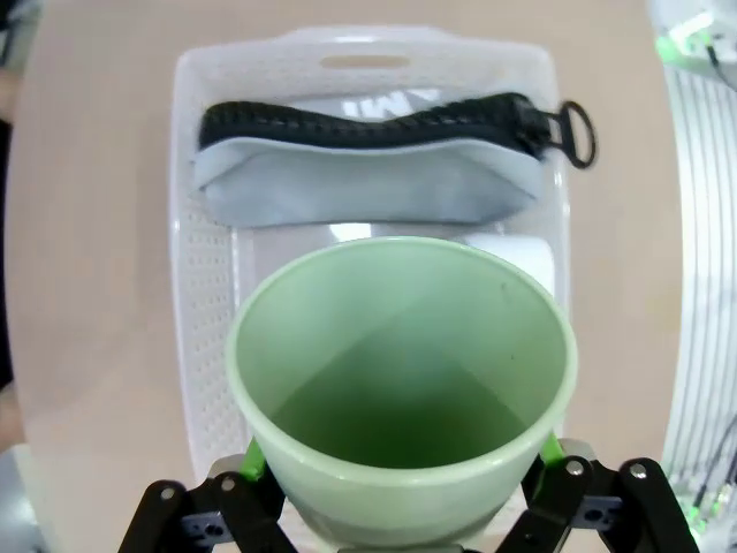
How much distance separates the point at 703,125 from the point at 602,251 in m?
0.381

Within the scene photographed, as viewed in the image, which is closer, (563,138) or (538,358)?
(538,358)

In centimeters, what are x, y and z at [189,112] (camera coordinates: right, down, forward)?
(-10.1, -9.6, 20.6)

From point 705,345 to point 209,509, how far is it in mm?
621

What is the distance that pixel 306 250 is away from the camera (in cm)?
28.4

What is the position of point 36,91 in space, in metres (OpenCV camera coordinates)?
(-0.308, -0.177, 0.266)

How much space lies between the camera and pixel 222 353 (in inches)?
9.77

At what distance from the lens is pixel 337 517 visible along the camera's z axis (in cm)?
8.6

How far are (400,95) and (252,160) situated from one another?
112 millimetres

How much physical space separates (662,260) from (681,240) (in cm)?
3.1

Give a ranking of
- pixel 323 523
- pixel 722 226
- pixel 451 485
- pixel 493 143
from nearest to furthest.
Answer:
pixel 451 485
pixel 323 523
pixel 493 143
pixel 722 226

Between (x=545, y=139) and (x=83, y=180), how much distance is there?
12.98 inches

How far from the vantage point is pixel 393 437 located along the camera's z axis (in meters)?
0.169

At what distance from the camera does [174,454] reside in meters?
0.286

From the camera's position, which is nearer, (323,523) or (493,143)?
(323,523)

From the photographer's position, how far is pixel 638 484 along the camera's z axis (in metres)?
0.087

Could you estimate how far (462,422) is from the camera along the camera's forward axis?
0.152m

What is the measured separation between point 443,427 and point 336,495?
9.0cm

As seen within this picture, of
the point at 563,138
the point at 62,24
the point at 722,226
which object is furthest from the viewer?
the point at 722,226

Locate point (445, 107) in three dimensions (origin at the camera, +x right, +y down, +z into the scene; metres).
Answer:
(0.036, -0.083, 0.184)

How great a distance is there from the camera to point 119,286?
0.278m

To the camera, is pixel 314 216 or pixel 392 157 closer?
pixel 392 157

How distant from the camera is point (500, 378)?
131mm
